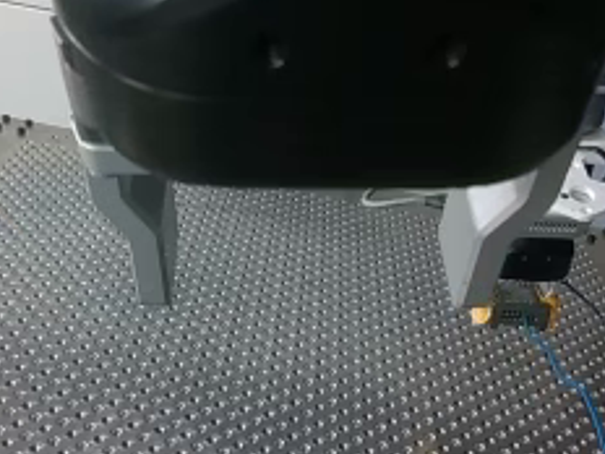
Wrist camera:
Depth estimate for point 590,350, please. 0.801 m
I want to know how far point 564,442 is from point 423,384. 0.121 m
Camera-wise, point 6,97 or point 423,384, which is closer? point 423,384
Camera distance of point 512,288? 0.734 m
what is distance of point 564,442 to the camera 0.668 m
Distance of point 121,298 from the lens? 0.723 m
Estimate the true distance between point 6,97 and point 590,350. 1.169 m
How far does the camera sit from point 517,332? 0.805 m
